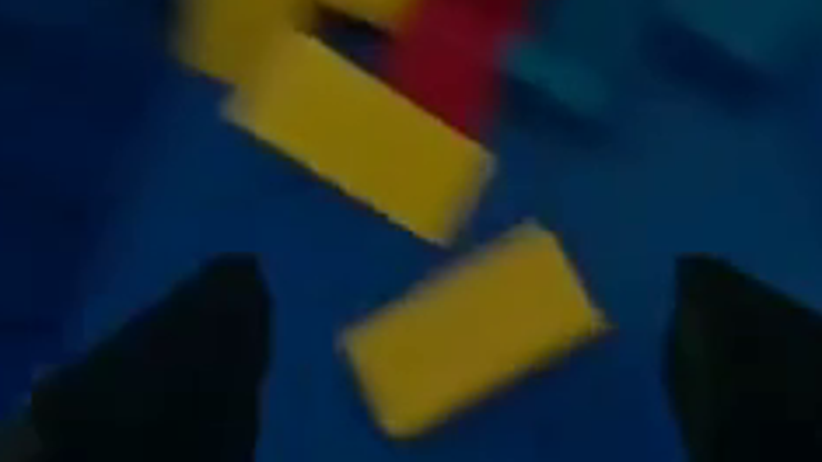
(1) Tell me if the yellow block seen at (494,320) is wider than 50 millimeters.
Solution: No.
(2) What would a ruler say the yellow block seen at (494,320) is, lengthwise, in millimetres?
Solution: Around 63 millimeters, longest side.
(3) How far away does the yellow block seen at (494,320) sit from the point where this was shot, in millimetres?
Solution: Roughly 291 millimeters from the viewpoint.
